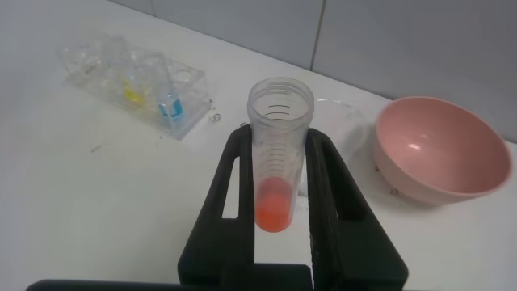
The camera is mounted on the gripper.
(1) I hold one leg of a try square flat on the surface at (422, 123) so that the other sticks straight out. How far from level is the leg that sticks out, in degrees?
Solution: ~31°
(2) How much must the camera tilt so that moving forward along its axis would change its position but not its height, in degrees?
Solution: ~52°
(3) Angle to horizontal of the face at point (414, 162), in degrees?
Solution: ~7°
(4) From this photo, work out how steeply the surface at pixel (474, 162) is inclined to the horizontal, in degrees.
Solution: ~62°
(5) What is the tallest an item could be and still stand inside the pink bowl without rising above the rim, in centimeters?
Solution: ~6.1 cm
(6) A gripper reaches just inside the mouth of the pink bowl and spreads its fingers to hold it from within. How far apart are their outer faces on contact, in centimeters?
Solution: ~14.3 cm
